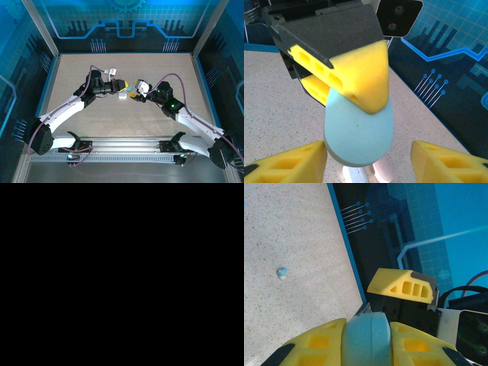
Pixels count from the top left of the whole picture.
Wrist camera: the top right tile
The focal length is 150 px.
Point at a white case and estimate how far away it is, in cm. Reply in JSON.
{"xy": [354, 175], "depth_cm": 30.7}
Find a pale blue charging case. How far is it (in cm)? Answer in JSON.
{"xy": [358, 131], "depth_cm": 8.5}
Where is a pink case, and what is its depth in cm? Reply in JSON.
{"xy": [383, 169], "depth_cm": 33.3}
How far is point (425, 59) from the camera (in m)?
0.664
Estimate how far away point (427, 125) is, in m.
0.543
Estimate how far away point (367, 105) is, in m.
0.083
